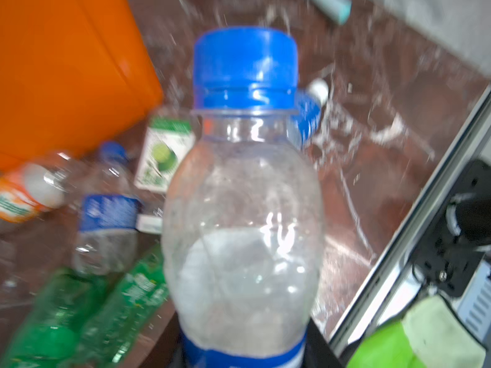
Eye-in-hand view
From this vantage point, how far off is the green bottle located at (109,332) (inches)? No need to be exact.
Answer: 8 in from the camera.
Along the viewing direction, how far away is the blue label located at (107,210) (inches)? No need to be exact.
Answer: Approximately 10 in.
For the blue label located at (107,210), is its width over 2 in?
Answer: no
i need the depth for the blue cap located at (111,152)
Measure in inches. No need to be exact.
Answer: Maybe 11 in.
